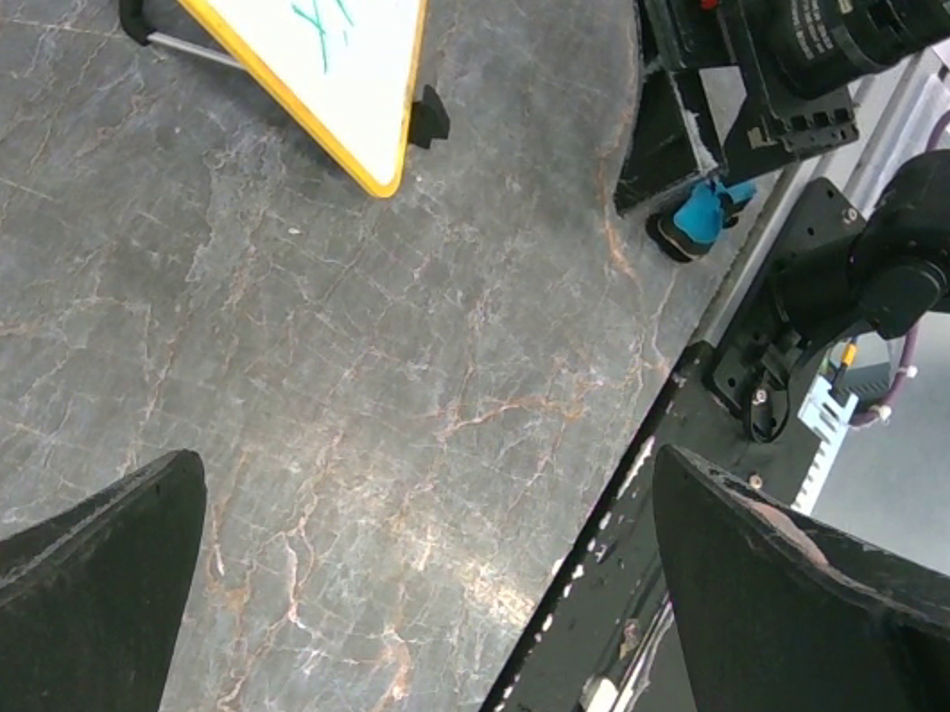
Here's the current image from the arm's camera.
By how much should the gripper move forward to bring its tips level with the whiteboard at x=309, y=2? About 241 millimeters.
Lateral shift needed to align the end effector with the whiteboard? Approximately 49 millimeters left.
